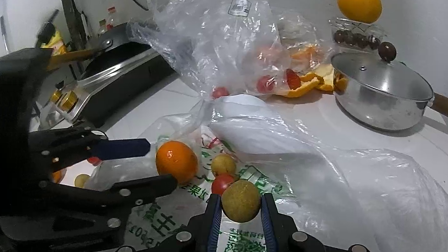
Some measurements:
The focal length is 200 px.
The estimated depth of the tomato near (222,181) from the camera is 0.17 m.
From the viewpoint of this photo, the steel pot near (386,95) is 0.18 m away.
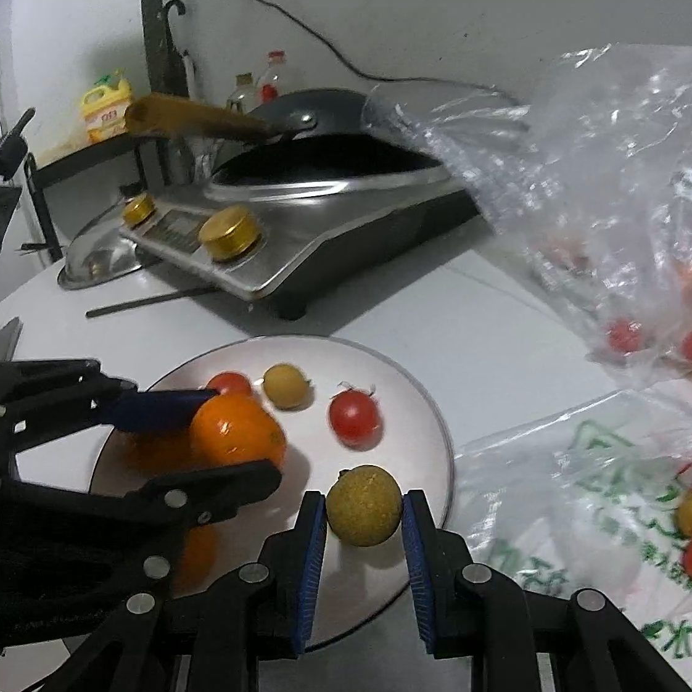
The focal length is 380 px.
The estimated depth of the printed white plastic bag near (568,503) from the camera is 0.17 m.
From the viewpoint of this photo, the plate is 0.14 m away.
